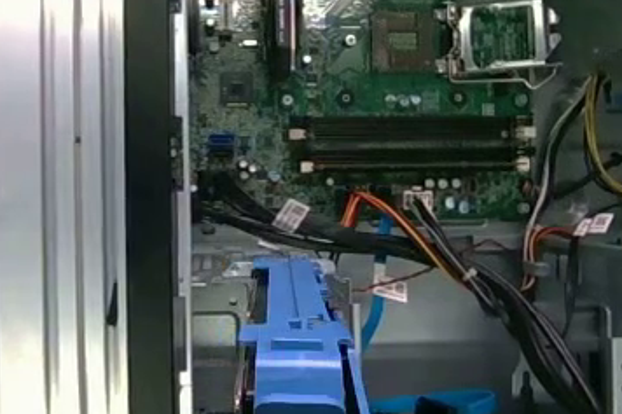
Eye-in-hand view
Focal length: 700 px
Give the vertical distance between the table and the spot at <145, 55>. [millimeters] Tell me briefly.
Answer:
The spot at <145, 55> is 176 mm above the table.
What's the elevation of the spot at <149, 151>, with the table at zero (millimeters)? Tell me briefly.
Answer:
Measured up from the table, the spot at <149, 151> is at 175 mm.
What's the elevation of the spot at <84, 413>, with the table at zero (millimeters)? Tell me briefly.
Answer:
Relative to the table, the height of the spot at <84, 413> is 0 mm.
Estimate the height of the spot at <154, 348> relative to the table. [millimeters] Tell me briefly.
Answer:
The spot at <154, 348> is 175 mm above the table.
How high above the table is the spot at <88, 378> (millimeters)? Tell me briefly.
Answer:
Measured up from the table, the spot at <88, 378> is at 0 mm.
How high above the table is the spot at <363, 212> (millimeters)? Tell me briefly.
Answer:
The spot at <363, 212> is 43 mm above the table.
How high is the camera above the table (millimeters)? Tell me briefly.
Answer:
The lens's height over the table is 467 mm.
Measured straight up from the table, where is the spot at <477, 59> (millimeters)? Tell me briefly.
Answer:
Measured up from the table, the spot at <477, 59> is at 17 mm.
